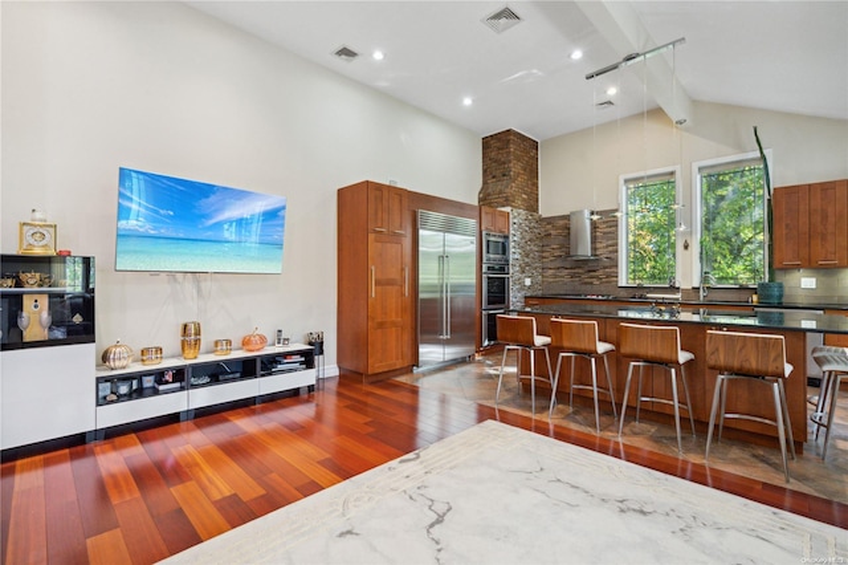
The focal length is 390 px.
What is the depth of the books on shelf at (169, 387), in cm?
333.4
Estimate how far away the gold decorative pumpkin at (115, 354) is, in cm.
314.8
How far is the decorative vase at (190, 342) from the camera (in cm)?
359.6
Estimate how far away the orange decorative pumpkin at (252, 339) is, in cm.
397.1
